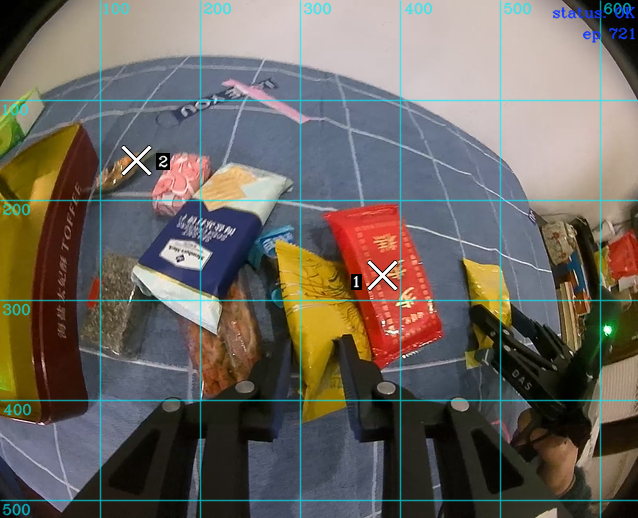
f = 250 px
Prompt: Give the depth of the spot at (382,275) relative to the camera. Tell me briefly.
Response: About 151 millimeters from the camera.

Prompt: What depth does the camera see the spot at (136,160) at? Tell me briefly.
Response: Estimated at 143 millimeters.

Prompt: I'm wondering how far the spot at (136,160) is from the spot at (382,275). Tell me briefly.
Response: 209 millimeters

